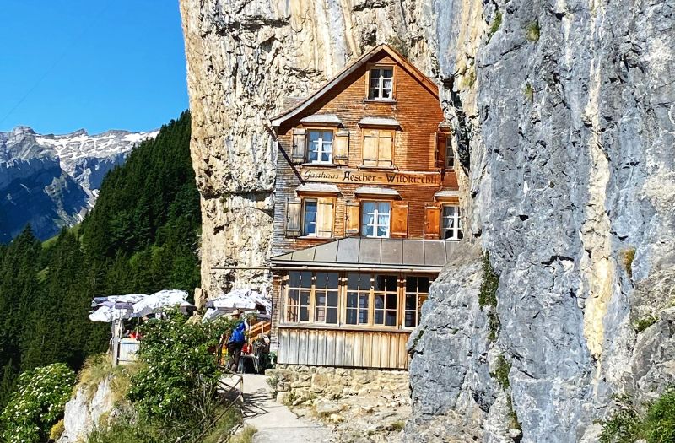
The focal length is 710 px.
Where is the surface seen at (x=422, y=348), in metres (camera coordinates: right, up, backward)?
(2.12, -3.17, -17.84)

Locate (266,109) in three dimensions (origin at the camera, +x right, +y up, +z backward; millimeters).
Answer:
(-3787, 5961, -37844)

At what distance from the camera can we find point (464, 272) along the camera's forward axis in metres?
17.8

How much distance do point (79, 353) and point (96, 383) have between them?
36.3 m

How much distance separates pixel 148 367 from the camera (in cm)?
1858

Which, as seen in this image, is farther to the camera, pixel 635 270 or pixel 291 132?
pixel 291 132

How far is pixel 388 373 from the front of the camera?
21.3 meters

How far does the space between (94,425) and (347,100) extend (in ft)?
43.2

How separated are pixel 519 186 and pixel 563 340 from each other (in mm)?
3564

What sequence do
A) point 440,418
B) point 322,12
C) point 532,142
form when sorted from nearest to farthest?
point 532,142
point 440,418
point 322,12

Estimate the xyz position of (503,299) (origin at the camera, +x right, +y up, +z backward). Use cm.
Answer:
(336, -157, -1445)

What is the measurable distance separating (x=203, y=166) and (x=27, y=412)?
20.6 metres

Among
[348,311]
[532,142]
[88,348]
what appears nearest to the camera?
[532,142]

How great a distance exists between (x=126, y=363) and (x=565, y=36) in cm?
1634

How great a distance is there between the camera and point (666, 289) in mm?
9398

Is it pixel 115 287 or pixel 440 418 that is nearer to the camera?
pixel 440 418

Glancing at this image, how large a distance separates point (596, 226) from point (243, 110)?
97.9 ft

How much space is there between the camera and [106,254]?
79938mm

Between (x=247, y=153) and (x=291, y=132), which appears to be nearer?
(x=291, y=132)

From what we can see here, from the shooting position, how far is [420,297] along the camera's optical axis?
21812mm

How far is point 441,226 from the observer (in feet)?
79.6

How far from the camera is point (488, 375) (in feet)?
48.8

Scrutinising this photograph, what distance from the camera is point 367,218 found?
2441cm
